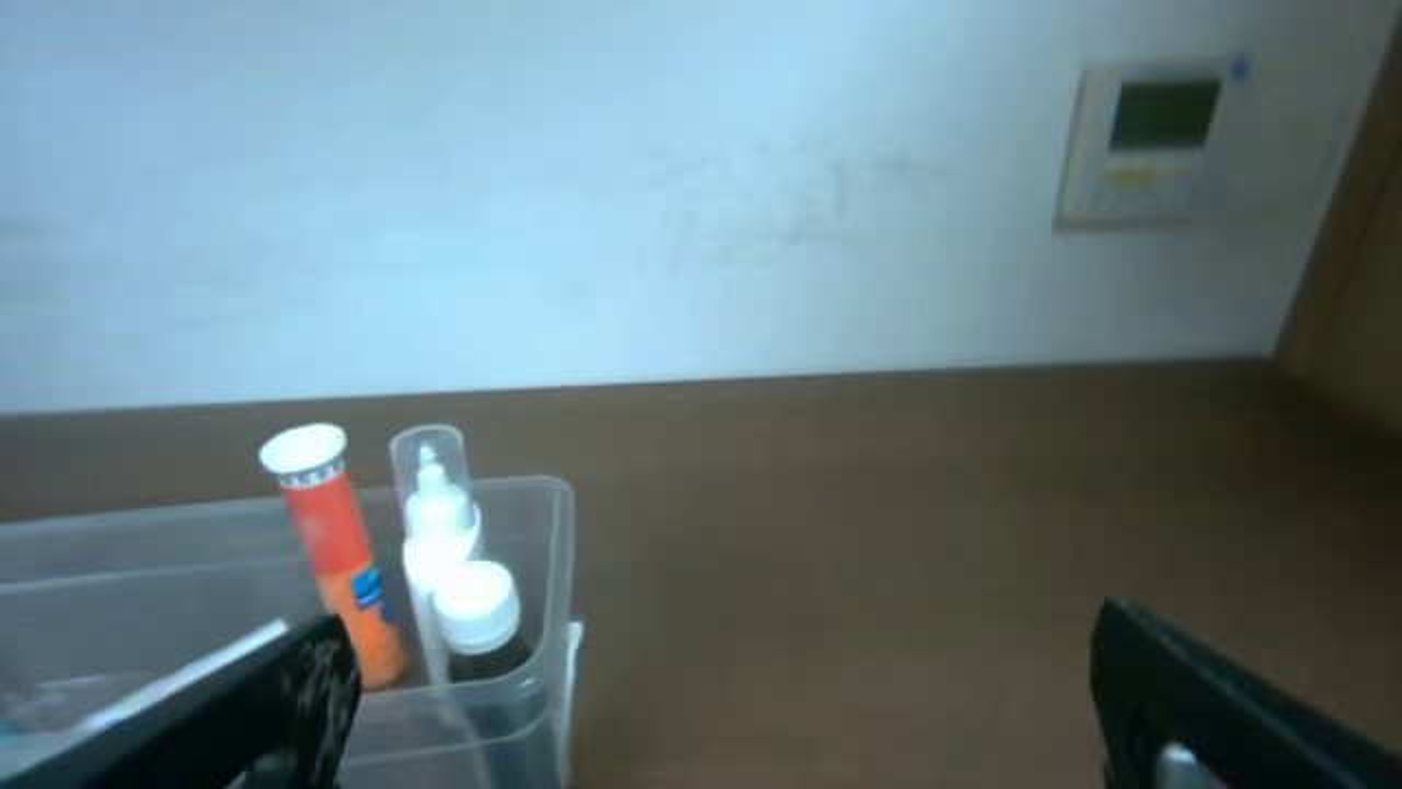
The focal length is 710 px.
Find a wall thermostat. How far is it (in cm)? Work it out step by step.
Location: (1155, 108)
Edge pixels: (1152, 66), (1152, 220)
Span in pixels = 220 − 66 = 154 px
Real span ≈ 12.2 cm
Depth = focal length × real span ÷ span in pixels = 710 × 12.2 ÷ 154 = 56.2 cm
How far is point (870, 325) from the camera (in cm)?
64.4
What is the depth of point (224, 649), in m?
0.34
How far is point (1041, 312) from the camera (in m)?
0.64
